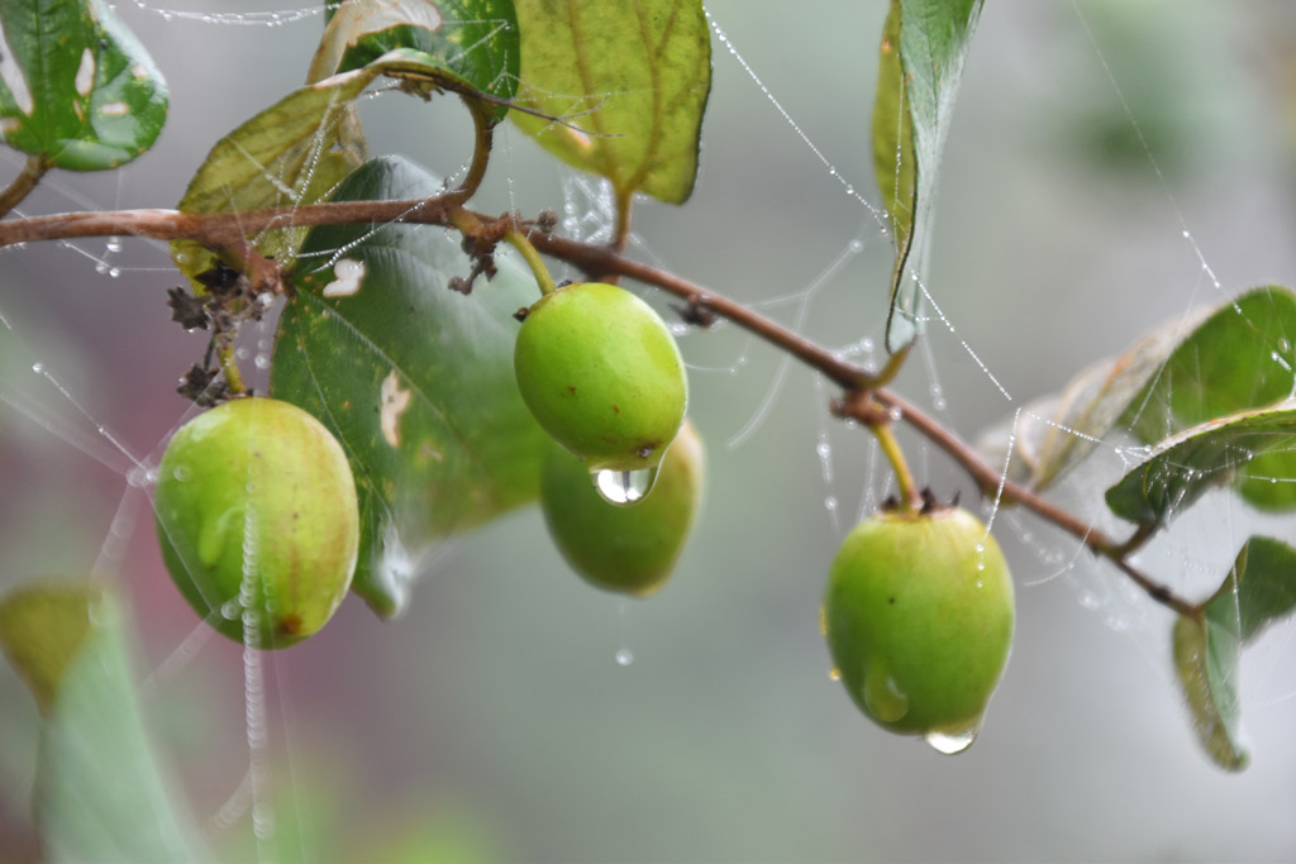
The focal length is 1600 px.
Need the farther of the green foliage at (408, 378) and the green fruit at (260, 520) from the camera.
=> the green foliage
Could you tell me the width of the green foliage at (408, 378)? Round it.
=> about 1 inch
